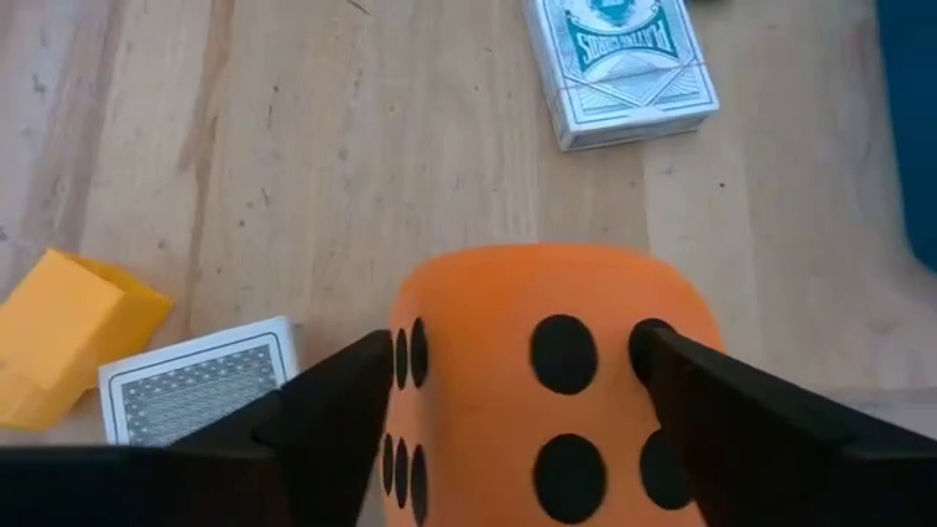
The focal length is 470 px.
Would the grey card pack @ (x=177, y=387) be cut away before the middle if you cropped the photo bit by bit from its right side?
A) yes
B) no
B) no
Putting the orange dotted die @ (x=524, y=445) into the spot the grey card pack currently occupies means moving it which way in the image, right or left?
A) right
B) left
B) left
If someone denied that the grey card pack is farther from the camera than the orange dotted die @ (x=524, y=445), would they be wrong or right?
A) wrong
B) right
A) wrong
